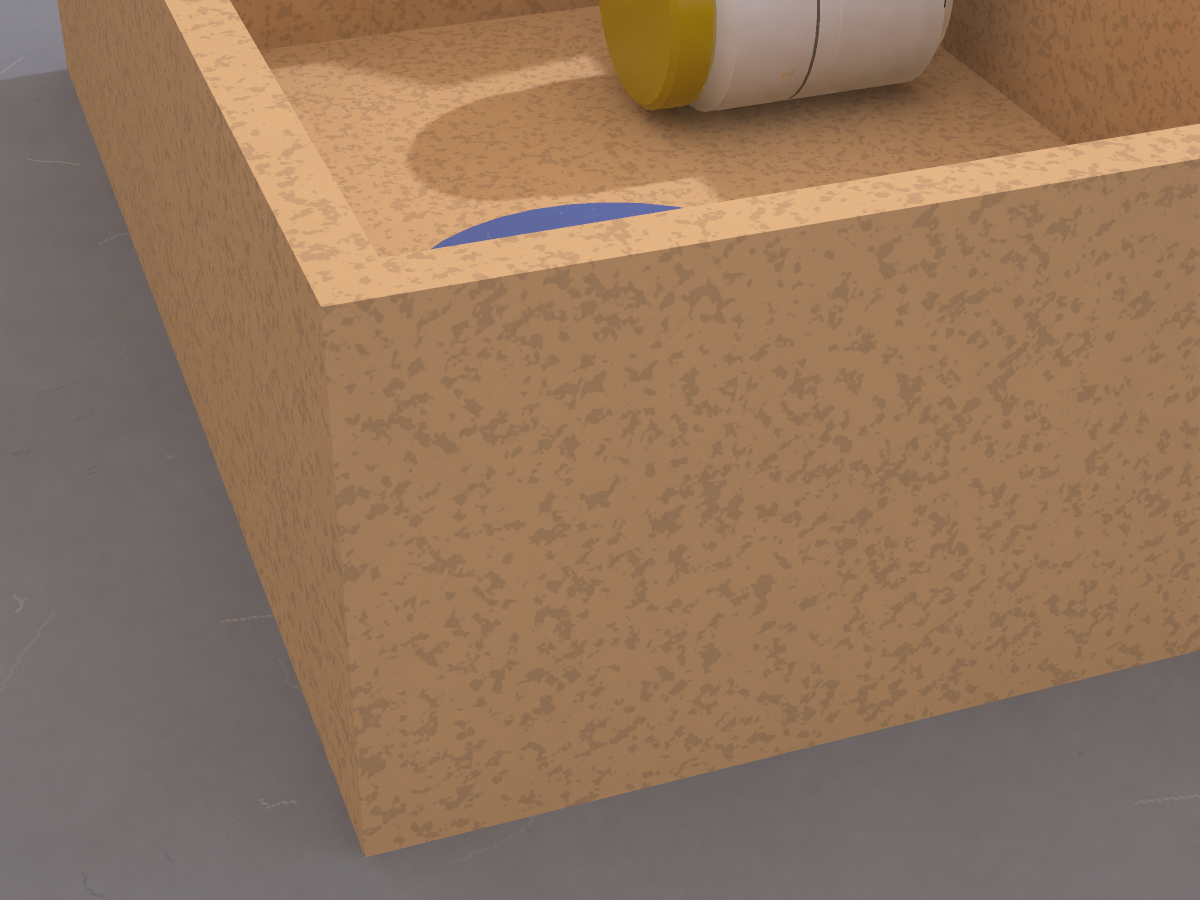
Q: the depth at pixel column 534, row 369 in inches? Format: JSON
A: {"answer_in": 13.8}
Q: What's the range from the camera to pixel column 936, row 767 in inches? Format: JSON
A: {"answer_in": 16.4}
Q: Range to pixel column 818, row 693 in inches? Format: JSON
A: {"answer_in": 16.3}
Q: how far away is pixel column 689, row 183 from pixel column 183, row 305
Answer in inches. Format: JSON
A: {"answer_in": 7.2}
Q: Which is the far one, pixel column 339, row 769 or pixel column 689, row 183? Format: JSON
A: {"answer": "pixel column 689, row 183"}
